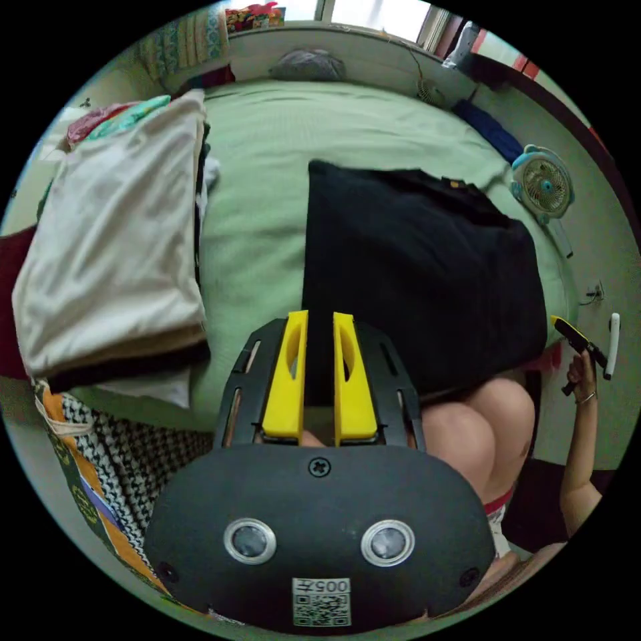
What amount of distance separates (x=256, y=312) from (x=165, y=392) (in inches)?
8.06

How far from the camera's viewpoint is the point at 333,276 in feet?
0.983

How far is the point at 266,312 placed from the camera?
28.8 centimetres

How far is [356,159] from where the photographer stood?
0.353 m

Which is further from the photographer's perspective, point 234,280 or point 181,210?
point 234,280

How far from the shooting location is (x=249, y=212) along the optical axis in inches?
11.58

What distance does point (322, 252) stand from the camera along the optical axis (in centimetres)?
30.1

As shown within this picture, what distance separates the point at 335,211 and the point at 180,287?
0.942 ft

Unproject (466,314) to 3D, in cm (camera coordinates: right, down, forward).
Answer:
(28.6, -2.4, 31.6)

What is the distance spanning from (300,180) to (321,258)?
0.194 metres

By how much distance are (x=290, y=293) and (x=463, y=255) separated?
1.241ft

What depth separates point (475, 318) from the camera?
1.038 feet

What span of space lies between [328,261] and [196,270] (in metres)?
0.214

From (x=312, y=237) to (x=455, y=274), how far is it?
0.971 feet

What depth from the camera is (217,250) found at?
282 mm

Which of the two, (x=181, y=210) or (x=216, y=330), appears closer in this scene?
(x=181, y=210)

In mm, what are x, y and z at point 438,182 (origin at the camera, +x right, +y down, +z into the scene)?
(299, -377, 353)

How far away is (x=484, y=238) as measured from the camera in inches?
13.29

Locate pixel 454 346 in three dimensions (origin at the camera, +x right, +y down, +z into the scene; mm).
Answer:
(248, 39, 309)

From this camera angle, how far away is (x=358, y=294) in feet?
0.987
